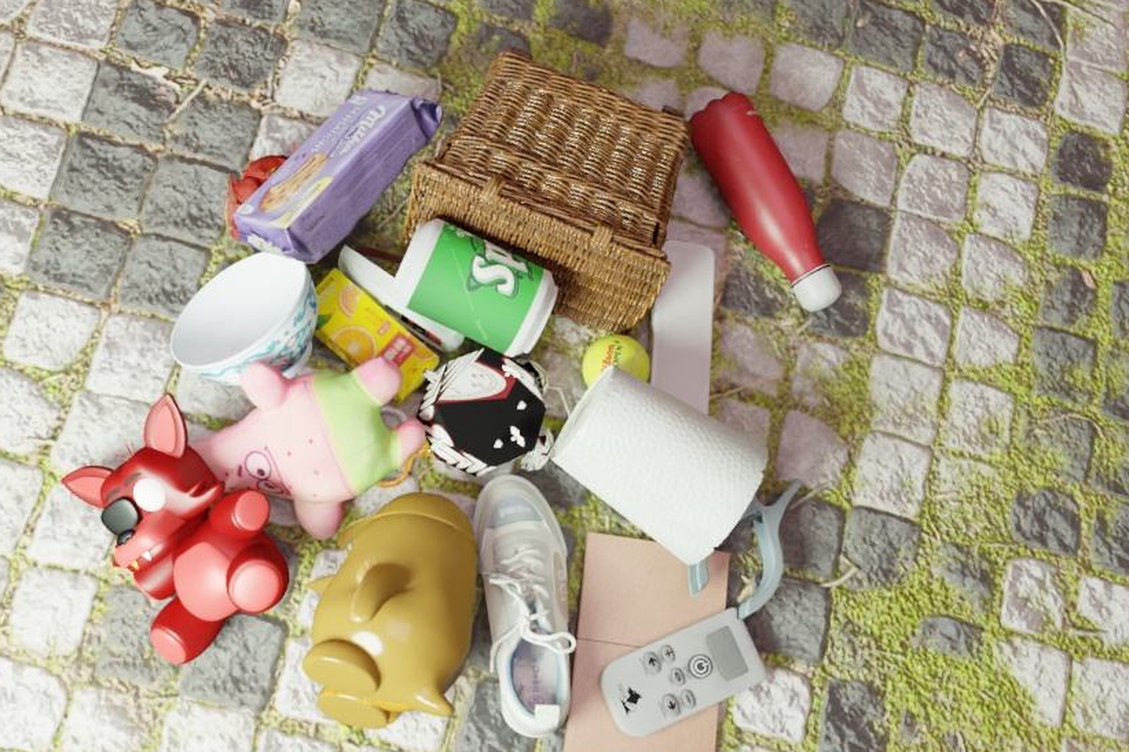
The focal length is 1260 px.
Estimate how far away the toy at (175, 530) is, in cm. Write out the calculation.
Edges: (152, 405), (280, 600)
True span parallel to the image plane ≈ 20.2 cm
Apparent span = √((280 - 152)² + (600 - 405)²) = 233 px
Depth = focal length × true span / apparent span = 1260 × 20.2 / 233 = 109.2 cm
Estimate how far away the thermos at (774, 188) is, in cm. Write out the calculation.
Edges: (709, 101), (827, 307)
True span parallel to the image plane ≈ 24.3 cm
Apparent span = √((827 - 709)² + (307 - 101)²) = 237 px
Depth = focal length × true span / apparent span = 1260 × 24.3 / 237 = 129.2 cm
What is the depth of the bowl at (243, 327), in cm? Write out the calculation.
Edges: (173, 325), (316, 325)
True span parallel to the image plane ≈ 13.0 cm
Apparent span = 316 - 173 = 143 px
Depth = focal length × true span / apparent span = 1260 × 13.0 / 143 = 114.5 cm
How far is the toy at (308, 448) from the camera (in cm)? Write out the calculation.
Edges: (397, 366), (296, 515)
True span parallel to the image plane ≈ 16.2 cm
Apparent span = √((397 - 296)² + (515 - 366)²) = 180 px
Depth = focal length × true span / apparent span = 1260 × 16.2 / 180 = 113.4 cm
